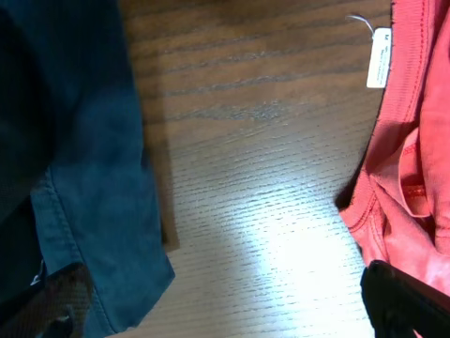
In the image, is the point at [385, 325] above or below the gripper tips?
below

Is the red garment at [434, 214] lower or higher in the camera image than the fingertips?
higher

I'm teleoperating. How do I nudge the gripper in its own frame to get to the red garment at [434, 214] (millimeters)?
123 millimeters to the right; 30 millimeters down; 78 millimeters forward

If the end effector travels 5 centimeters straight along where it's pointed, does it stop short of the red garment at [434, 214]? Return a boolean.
true

